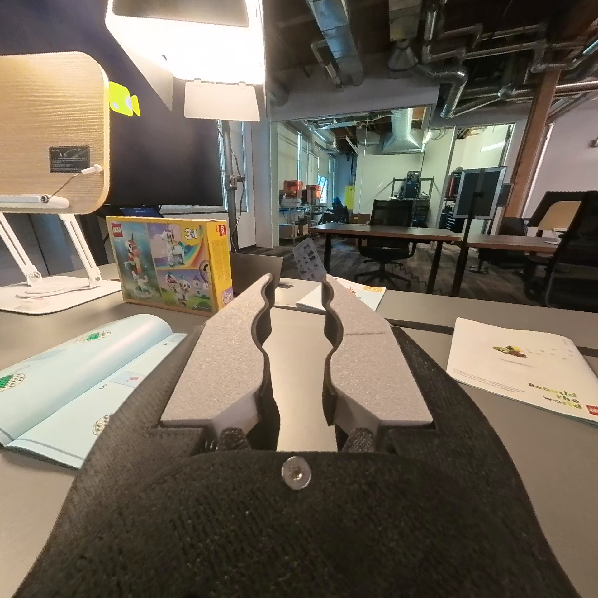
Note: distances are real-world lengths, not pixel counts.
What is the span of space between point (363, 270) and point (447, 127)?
3402 mm

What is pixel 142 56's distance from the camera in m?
0.438

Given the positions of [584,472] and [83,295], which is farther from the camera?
[83,295]

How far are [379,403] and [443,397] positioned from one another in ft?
0.059

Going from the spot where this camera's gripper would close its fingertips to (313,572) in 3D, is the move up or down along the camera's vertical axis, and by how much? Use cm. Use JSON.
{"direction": "down", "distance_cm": 5.6}

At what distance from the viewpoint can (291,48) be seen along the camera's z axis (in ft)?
12.265

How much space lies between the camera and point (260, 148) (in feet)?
16.204

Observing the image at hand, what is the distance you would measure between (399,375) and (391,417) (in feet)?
0.049

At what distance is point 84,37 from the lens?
117.3 centimetres

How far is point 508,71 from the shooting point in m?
3.610

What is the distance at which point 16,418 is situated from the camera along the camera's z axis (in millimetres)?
187

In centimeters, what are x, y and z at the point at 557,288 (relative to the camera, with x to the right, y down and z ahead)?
(153.7, -6.2, 149.1)

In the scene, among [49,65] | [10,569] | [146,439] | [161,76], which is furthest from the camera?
[161,76]

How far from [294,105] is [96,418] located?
18.643ft

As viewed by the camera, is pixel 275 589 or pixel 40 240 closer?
pixel 275 589

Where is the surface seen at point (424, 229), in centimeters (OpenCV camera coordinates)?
(121.1, -67.2, 242.3)

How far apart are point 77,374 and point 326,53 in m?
4.912

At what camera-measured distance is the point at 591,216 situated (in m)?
1.311

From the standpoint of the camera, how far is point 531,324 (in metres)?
0.378

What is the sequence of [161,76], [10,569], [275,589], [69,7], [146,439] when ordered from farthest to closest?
[69,7], [161,76], [10,569], [146,439], [275,589]

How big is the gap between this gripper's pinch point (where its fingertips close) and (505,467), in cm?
12.0

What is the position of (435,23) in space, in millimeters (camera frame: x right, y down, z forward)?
(1576, -3176, 2889)

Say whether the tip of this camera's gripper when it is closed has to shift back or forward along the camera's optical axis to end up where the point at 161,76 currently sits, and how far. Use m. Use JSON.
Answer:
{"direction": "forward", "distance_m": 0.359}

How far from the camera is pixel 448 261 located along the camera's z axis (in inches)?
176.89

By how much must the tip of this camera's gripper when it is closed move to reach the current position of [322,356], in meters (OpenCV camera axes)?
(0.028, 0.080, 0.137)

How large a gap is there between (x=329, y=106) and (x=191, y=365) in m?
5.491

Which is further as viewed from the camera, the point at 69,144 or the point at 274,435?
the point at 69,144
